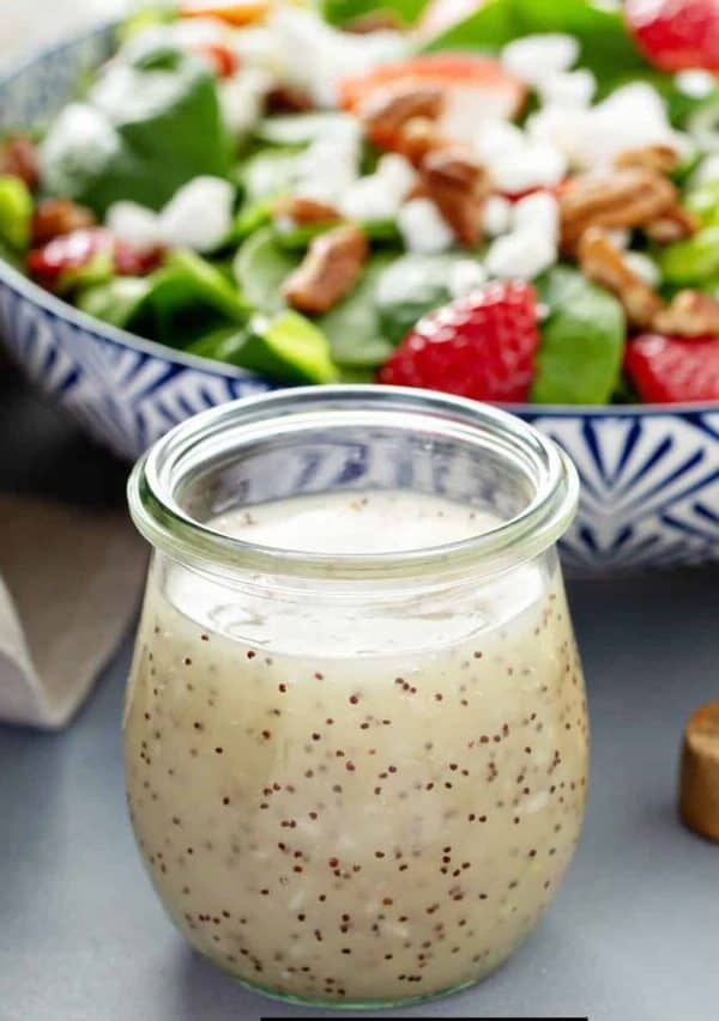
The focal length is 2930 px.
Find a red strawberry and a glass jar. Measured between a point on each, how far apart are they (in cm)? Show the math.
Red strawberry: pixel (472, 346), depth ≈ 58.7 cm
Glass jar: pixel (355, 688), depth ≈ 48.0 cm
Offset across the image ≈ 6.6 cm
Depth offset = 58.7 − 48.0 = 10.7 cm
Straight-line distance = √(offset across the image² + depth offset²) = √(6.6² + 10.7²) = 12.6 cm
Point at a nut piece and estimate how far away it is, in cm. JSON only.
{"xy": [614, 201], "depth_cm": 63.1}
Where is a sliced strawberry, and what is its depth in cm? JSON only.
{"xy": [453, 77], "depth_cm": 68.1}
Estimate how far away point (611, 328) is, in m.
0.601
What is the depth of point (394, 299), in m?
0.615
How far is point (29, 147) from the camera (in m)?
0.706
